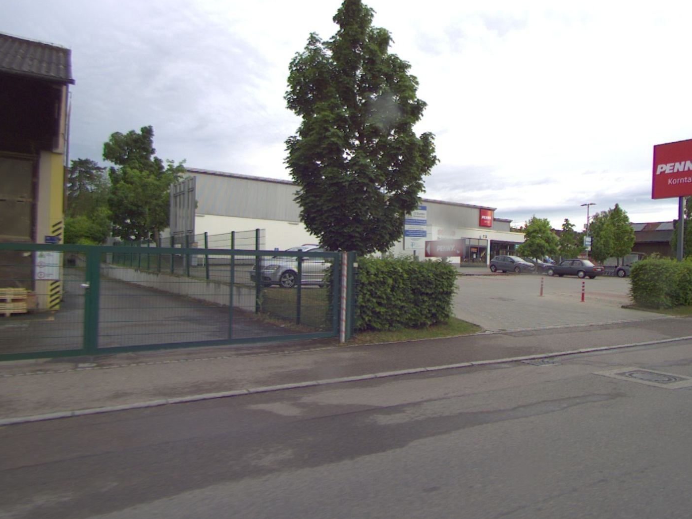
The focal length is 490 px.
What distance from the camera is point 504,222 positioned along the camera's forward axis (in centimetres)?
6392

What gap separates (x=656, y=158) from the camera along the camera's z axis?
749 inches

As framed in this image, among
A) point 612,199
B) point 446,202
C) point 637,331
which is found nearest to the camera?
point 637,331

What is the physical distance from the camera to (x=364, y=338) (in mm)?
9481

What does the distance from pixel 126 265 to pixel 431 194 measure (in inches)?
1438

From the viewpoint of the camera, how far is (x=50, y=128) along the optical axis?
13708mm

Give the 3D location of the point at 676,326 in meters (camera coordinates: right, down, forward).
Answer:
(8.62, 1.68, 12.76)

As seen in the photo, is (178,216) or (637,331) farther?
(178,216)

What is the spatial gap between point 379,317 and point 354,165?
3.51 meters

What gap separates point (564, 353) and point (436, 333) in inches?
98.5

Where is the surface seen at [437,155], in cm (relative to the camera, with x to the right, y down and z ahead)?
(256, -280, 1364)

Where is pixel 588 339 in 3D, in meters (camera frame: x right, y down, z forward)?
(5.16, 1.64, 10.41)

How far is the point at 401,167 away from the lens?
12.4 metres

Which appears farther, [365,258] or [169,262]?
[169,262]

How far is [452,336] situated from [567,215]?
37.0 metres

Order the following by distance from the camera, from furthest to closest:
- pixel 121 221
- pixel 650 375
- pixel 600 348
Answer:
pixel 121 221 → pixel 600 348 → pixel 650 375

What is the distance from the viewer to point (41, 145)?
13745 millimetres

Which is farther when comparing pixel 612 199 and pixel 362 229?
pixel 612 199

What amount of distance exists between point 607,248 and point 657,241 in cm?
3372

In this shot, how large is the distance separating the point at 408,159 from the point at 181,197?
13835 millimetres

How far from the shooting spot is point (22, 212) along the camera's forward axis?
1349 centimetres

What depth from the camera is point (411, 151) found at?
12.4m

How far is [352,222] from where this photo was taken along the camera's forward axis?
12327mm
